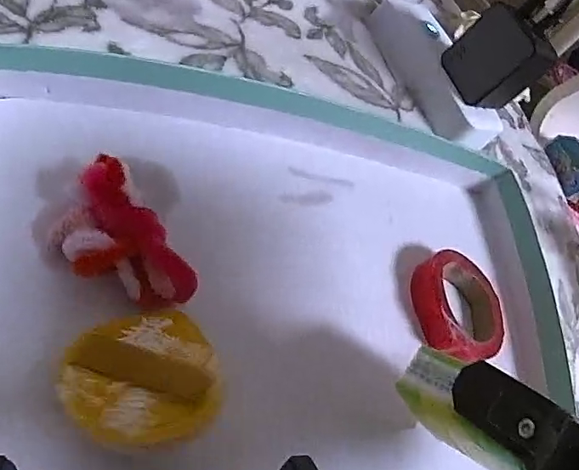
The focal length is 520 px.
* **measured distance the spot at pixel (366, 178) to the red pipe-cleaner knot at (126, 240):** 14.6 cm.
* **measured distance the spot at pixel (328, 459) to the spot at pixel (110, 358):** 9.6 cm.
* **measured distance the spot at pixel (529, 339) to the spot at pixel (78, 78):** 26.8 cm.
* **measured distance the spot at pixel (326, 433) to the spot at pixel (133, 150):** 14.0 cm.
